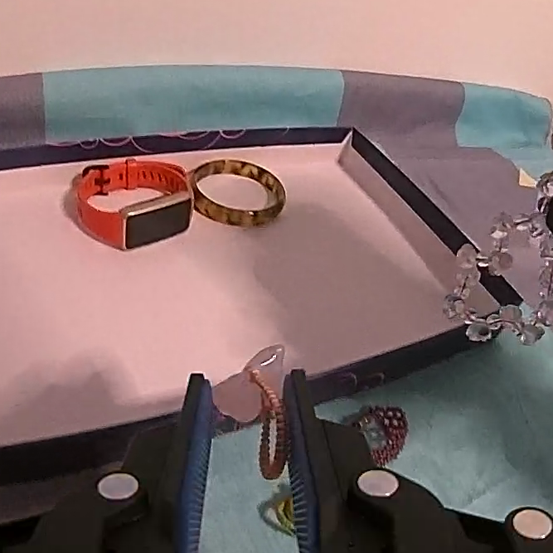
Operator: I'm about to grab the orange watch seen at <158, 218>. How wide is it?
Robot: Just about 0.063m.
